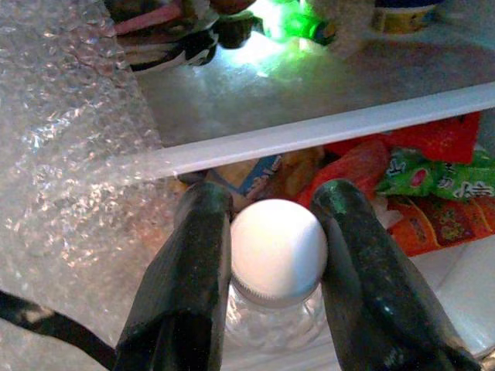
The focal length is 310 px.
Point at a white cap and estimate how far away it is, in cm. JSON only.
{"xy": [279, 239], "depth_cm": 7.9}
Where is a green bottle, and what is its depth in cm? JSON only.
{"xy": [284, 19], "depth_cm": 45.2}
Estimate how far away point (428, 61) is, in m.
0.39
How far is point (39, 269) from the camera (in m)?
0.15
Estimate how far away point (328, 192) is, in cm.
8.8
